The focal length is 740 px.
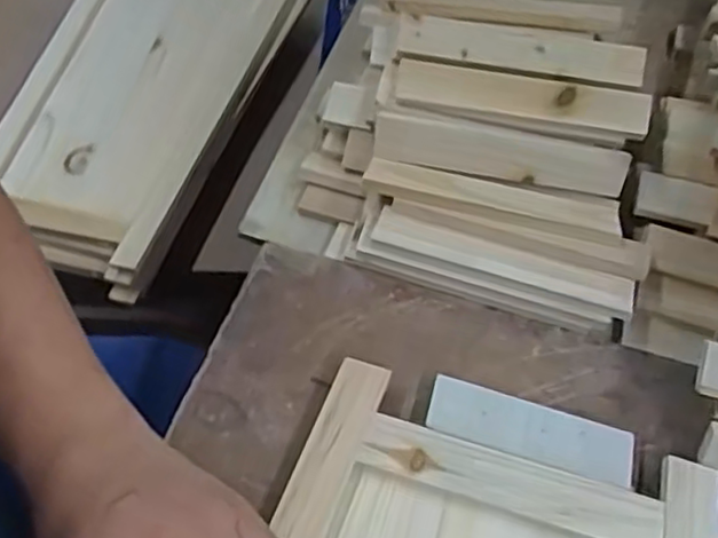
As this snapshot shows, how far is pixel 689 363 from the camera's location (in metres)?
0.430

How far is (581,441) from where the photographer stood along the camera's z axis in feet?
1.293

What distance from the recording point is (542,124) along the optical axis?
451mm

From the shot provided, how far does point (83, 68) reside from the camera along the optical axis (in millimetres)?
971

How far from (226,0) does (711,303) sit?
0.755 m

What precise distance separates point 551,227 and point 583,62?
0.109 m

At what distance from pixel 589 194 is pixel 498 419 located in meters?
0.154

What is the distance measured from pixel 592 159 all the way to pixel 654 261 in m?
0.073

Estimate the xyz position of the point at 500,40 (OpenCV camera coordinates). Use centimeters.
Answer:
(9.1, -14.6, 46.2)

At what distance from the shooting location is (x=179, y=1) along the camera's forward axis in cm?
97.2

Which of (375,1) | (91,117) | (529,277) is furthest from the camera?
(91,117)

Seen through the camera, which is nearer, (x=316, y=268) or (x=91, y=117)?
(x=316, y=268)

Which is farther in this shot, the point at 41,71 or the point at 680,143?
the point at 41,71

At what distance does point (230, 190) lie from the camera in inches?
33.70

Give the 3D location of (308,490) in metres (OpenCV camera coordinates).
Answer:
(-0.025, 0.111, 0.380)

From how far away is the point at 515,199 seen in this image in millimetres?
444

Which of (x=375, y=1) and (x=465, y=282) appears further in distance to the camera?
(x=375, y=1)

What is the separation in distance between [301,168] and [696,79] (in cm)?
29.5

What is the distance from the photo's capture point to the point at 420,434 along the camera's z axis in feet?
1.286

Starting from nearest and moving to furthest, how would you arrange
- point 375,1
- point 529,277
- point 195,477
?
point 195,477, point 529,277, point 375,1

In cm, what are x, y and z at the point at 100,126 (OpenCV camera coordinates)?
(-31.7, -17.6, 92.3)

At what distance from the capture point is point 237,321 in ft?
1.475

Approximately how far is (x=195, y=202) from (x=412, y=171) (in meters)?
0.445
